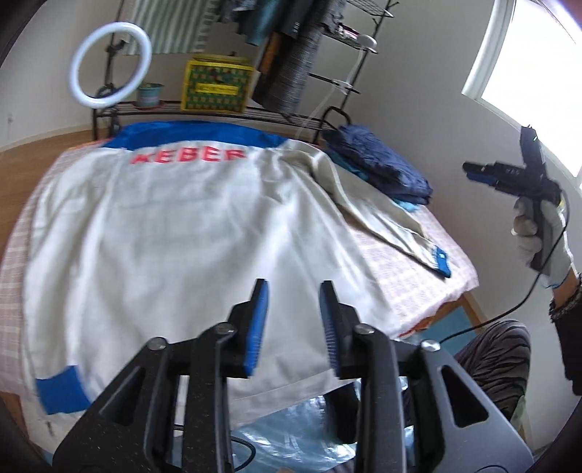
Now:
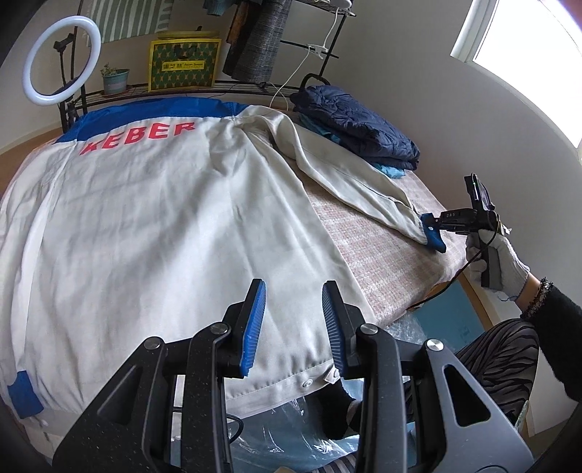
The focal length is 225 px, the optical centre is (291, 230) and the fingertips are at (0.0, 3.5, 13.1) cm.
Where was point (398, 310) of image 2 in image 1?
[415, 318]
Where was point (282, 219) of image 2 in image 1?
[330, 243]
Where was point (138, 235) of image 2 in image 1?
[210, 247]
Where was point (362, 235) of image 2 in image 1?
[387, 259]
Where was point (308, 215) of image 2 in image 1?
[347, 241]
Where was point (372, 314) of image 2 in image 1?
[398, 320]
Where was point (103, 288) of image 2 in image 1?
[180, 290]
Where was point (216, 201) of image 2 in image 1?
[276, 224]
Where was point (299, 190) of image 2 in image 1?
[339, 220]
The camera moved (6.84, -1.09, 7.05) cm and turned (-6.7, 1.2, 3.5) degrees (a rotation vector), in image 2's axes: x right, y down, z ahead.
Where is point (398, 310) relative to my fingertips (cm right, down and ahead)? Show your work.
In image 1: (415, 318)
Lens distortion: too large to triangulate
Depth ~ 28.0 cm
Right of the camera ~ 15.2 cm
Down from the camera ~ 11.4 cm
Offset = (right, down, depth) - fingertips = (15.2, 11.4, 28.0) - (0.0, 3.5, 13.1) = (15.2, 7.9, 14.9) cm
Would closing now pinch that exact spot? no
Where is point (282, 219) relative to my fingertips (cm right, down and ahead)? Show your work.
In image 1: (330, 243)
Lens distortion: small
Corrected for the turn = (330, 243) rotated by (6.7, -1.2, -3.5) degrees = (325, 214)
Shift in x = 325 - 282 = 43 px
Pixels from centre = 325 - 291 = 34 px
Depth = (focal length * move right - pixels from centre * move ahead) / shift = (225 * 6.84 - 34 * 7.05) / 43 = (1539 - 239.7) / 43 = 1299.3 / 43 = 30.2 cm
Right of the camera = (x - centre x) * depth / focal length = (282 - 291) * 30.2 / 225 = -1.2 cm
Down from the camera = (y - centre y) * depth / focal length = (219 - 230) * 30.2 / 225 = -1.5 cm
Offset = (right, down, depth) - fingertips = (-1.2, -1.5, 30.2) - (0.0, 3.5, 13.1) = (-1.2, -5.0, 17.1) cm
Would closing now pinch that exact spot? no
